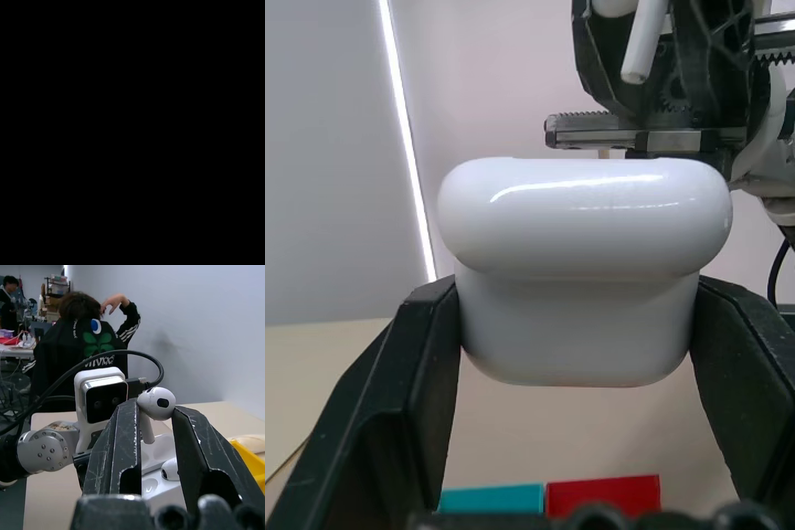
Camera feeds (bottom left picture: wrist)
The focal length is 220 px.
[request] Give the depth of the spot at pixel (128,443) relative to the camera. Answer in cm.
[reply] 6.6 cm
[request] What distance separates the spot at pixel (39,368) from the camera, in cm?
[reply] 91.3 cm
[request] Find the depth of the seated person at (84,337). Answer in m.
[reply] 0.957 m
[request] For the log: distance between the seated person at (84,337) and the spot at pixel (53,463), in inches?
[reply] 30.2 in
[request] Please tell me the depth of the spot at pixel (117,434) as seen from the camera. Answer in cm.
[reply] 7.0 cm
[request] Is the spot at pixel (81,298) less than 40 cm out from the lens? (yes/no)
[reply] No
